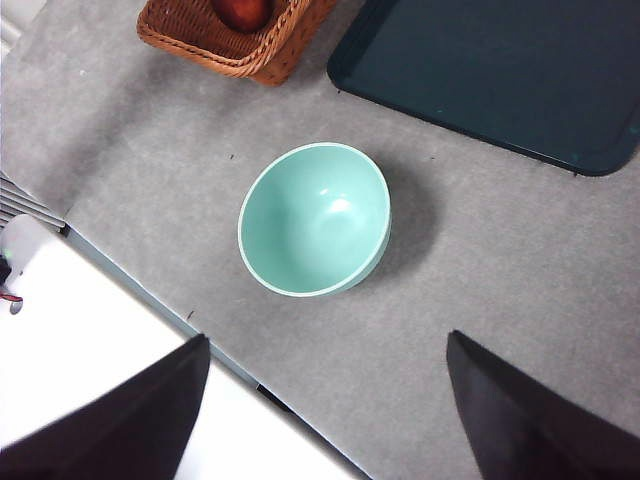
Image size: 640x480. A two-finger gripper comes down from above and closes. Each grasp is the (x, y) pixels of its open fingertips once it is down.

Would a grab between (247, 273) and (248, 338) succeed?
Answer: No

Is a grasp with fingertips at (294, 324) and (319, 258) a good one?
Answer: Yes

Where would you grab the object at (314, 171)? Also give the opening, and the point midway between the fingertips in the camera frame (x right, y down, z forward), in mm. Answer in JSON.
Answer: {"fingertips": [[260, 293], [296, 255]], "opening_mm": 42, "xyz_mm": [-40, 29, 361]}

